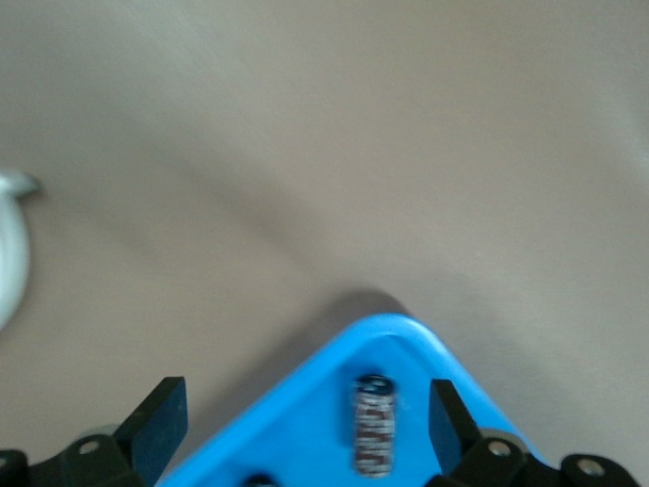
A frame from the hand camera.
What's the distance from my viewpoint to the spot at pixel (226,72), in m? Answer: about 0.259 m
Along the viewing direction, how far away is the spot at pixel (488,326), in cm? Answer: about 28.6 cm
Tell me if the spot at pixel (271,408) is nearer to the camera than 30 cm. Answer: yes
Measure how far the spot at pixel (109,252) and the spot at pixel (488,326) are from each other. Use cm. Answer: about 26.2 cm
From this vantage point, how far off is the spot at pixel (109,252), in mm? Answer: about 273 mm
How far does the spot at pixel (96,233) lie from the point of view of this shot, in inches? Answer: about 10.7 in
